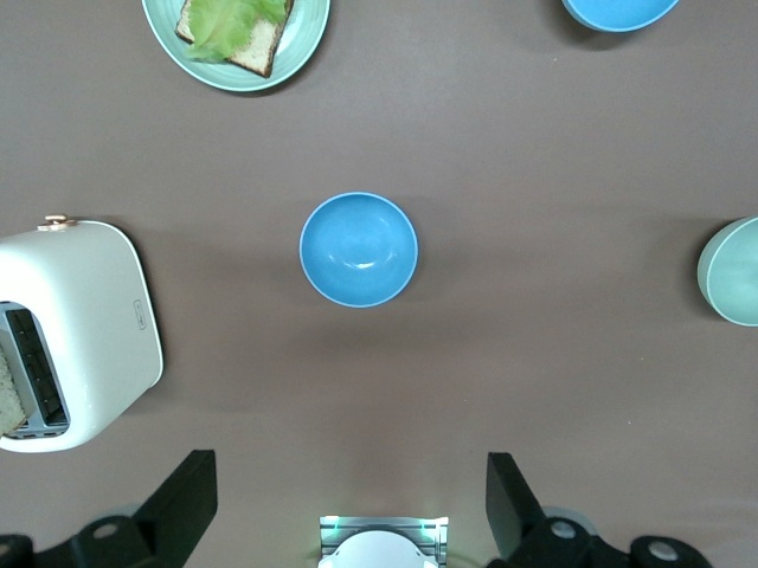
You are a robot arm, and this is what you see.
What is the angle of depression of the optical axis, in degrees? About 73 degrees.
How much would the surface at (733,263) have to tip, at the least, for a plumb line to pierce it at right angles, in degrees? About 5 degrees.
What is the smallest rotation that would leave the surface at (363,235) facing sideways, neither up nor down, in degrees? About 87 degrees.
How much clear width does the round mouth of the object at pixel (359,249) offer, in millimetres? About 123 mm.
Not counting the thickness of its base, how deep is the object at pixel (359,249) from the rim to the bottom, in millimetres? About 36 mm.
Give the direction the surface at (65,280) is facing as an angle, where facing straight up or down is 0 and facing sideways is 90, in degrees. About 88 degrees.
